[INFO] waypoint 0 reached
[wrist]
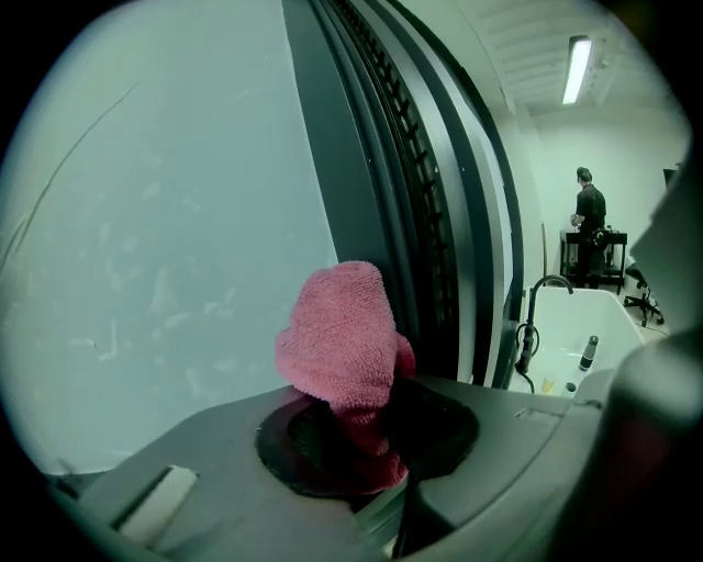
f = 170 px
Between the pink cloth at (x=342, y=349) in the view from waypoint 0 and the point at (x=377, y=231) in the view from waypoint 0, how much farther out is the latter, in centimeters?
2.8 cm

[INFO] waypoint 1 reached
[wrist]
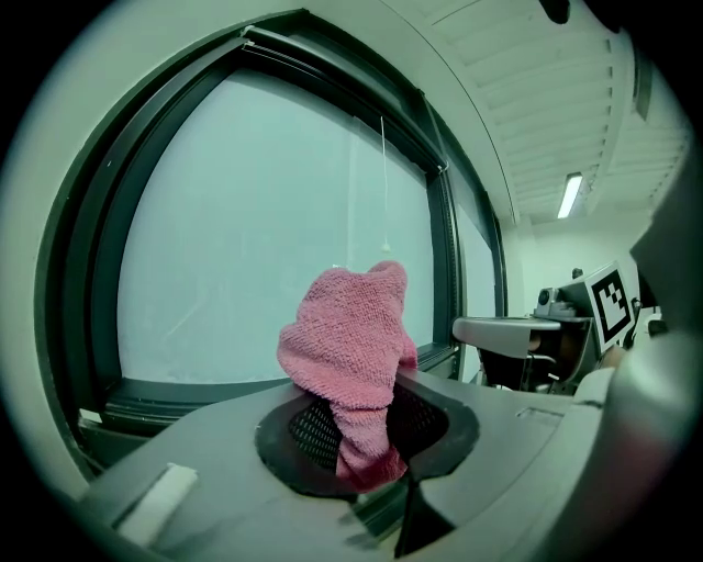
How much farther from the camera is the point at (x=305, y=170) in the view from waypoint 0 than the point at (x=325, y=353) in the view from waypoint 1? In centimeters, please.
3.7 cm

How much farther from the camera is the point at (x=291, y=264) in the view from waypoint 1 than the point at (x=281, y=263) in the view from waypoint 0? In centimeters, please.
17.5 cm

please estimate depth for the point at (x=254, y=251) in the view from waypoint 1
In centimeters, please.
24.1 cm

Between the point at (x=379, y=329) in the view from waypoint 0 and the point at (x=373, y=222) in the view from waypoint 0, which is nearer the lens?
The point at (x=379, y=329) in the view from waypoint 0

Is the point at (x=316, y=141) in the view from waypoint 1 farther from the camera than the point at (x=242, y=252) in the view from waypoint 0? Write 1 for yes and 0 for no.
1

